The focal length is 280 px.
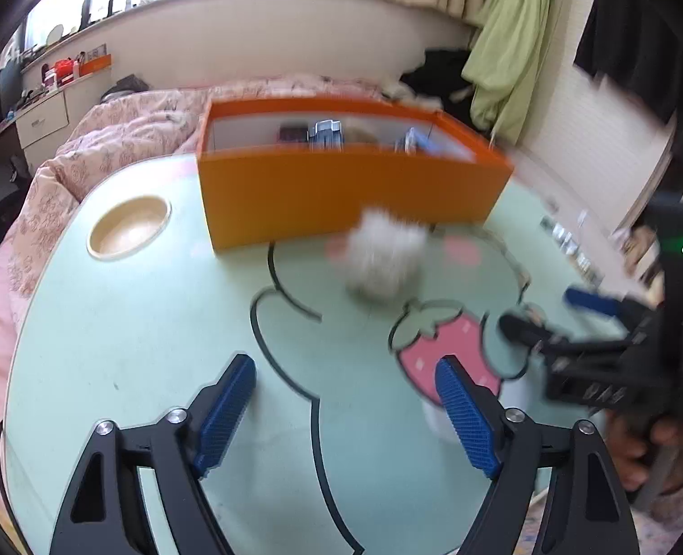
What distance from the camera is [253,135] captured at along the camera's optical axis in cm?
21.7

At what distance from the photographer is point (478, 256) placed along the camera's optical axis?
0.184 metres

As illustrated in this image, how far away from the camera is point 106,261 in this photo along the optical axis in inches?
5.01

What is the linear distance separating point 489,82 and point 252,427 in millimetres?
1201

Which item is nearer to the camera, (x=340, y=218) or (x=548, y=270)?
(x=340, y=218)

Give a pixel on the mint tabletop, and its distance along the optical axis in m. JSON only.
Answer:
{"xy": [119, 344], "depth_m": 0.098}

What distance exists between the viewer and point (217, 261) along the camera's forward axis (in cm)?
14.2

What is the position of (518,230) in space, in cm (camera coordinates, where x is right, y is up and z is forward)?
(17.2, 4.7, 22.8)

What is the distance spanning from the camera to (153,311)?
114 millimetres

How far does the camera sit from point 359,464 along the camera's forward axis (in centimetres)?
8.6

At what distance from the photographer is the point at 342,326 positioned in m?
0.128

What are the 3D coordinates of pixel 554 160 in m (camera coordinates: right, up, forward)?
(0.802, 0.449, 0.751)

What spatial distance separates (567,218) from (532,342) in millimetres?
972

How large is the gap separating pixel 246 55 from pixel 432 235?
4.416 feet

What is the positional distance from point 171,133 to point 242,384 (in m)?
0.567

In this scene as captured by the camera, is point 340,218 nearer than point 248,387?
No

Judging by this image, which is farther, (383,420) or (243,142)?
(243,142)

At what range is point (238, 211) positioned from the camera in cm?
13.6
